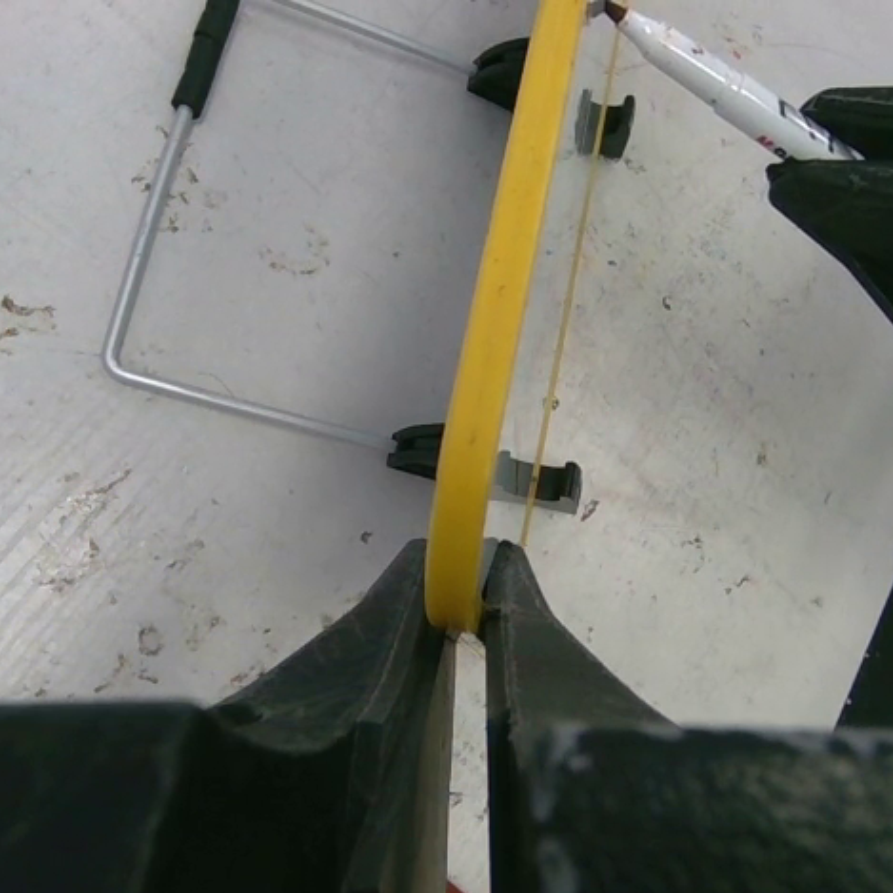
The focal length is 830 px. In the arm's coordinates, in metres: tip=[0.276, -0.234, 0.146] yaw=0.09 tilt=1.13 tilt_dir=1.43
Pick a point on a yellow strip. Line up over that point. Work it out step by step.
Yellow strip: pixel (484, 372)
Where the gripper would land: (297, 589)
Gap right in the image ~ -0.025 m, after correcting for the viewing angle (in raw pixels, the point is right of the landing spot)
Gap up in the image ~ 0.015 m
Image right, in the arm's axes = (cos(yaw), sin(yaw)) = (cos(0.09), sin(0.09)) = (0.996, 0.090)
Image up, in the arm's axes = (-sin(yaw), cos(yaw)) = (-0.090, 0.996)
Move = gap right * image right + gap up * image up = -0.025 * (0.996, 0.090) + 0.015 * (-0.090, 0.996) = (-0.026, 0.013) m
Goal = tip + move = (0.276, -0.234) + (-0.026, 0.013) = (0.250, -0.221) m
Distance to move = sqrt((-0.026)**2 + 0.013**2) = 0.029 m
Already lined up (within 0.02 m)? 0.029 >= 0.02, so no
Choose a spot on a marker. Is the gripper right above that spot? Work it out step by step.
Marker: pixel (749, 105)
Where the gripper would land: (297, 589)
Gap right in the image ~ 0.056 m
Gap up in the image ~ 0.098 m
Image right, in the arm's axes = (cos(yaw), sin(yaw)) = (cos(0.09), sin(0.09)) = (0.996, 0.090)
Image up, in the arm's axes = (-sin(yaw), cos(yaw)) = (-0.090, 0.996)
Move = gap right * image right + gap up * image up = 0.056 * (0.996, 0.090) + 0.098 * (-0.090, 0.996) = (0.047, 0.103) m
Goal = tip + move = (0.276, -0.234) + (0.047, 0.103) = (0.323, -0.131) m
Distance to move = sqrt(0.047**2 + 0.103**2) = 0.113 m
Lined up (within 0.02 m)? 0.113 >= 0.02, so no
